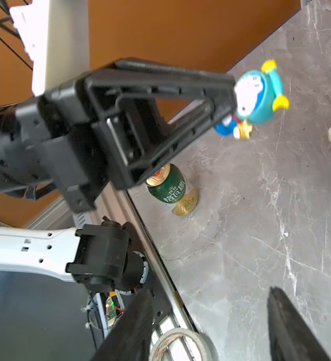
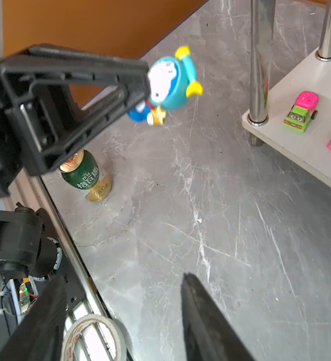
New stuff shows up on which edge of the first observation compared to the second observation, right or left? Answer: left
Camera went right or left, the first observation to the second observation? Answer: right
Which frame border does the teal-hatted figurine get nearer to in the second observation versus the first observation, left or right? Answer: left
